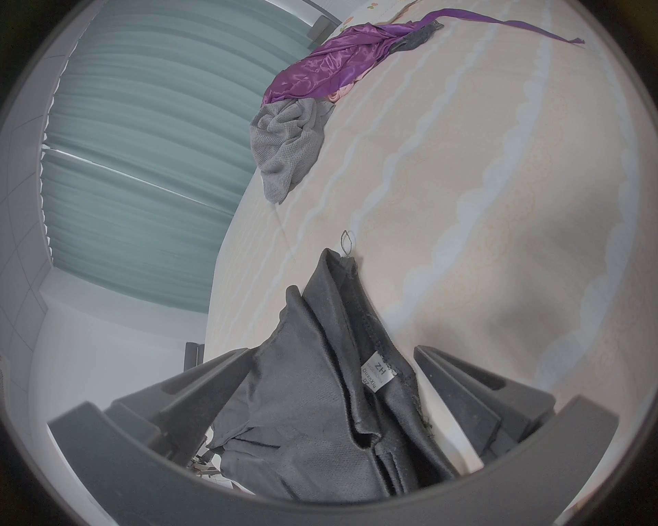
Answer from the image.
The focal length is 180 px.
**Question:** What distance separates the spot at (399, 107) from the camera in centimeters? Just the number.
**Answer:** 14.3

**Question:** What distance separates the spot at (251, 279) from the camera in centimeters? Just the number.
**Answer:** 34.3

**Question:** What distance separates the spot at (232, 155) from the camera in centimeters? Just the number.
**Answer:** 118.0

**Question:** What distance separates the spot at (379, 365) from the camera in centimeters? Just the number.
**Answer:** 9.7

